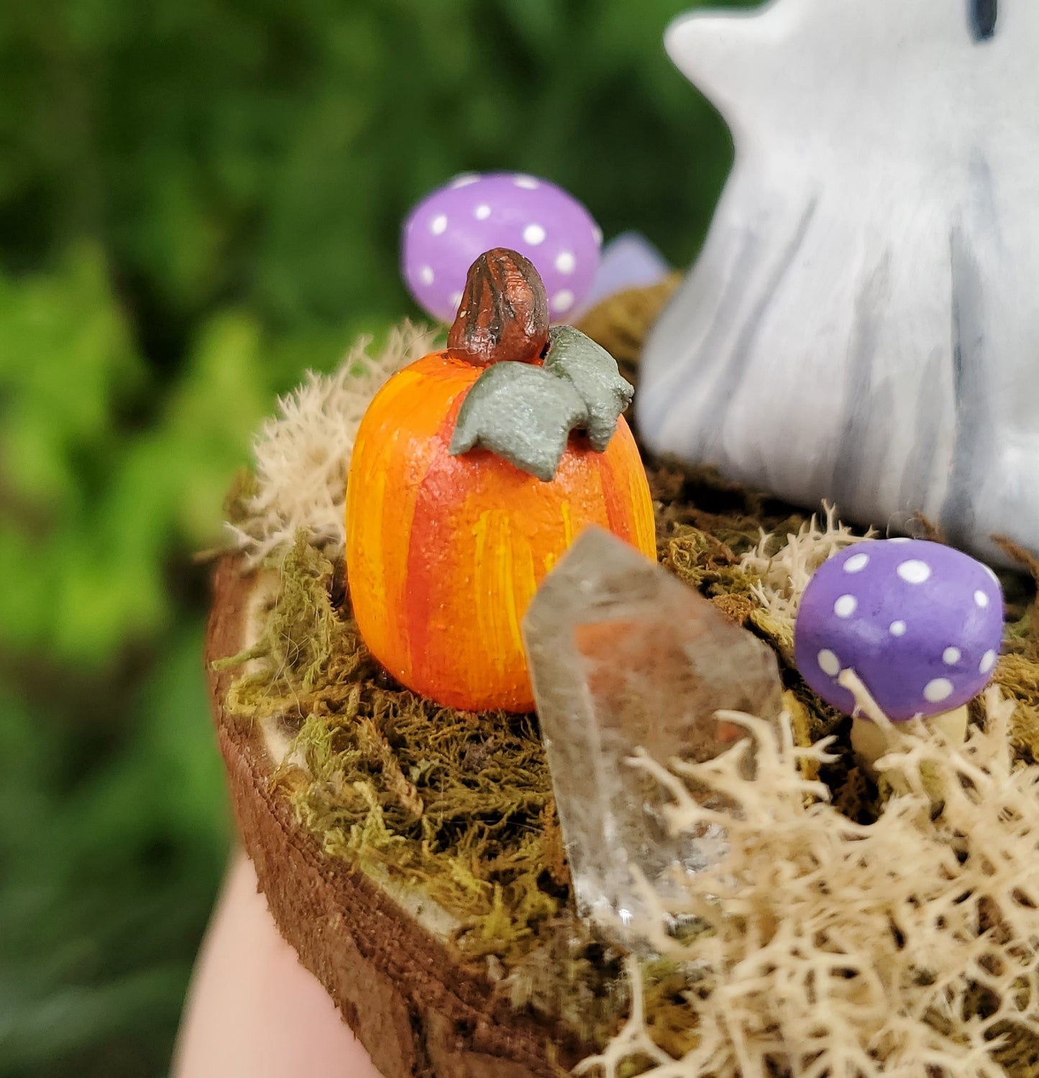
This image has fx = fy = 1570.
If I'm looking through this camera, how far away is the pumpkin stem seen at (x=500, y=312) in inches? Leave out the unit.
3.6

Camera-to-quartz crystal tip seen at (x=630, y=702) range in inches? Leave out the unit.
3.1

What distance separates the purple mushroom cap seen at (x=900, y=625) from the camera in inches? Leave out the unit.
3.1

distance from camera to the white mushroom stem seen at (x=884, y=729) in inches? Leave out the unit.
3.2

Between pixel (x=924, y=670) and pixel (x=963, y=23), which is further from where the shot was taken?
pixel (x=963, y=23)

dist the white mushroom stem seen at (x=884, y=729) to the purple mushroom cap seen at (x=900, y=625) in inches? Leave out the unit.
0.2

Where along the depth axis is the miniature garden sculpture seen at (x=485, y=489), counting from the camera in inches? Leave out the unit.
3.5

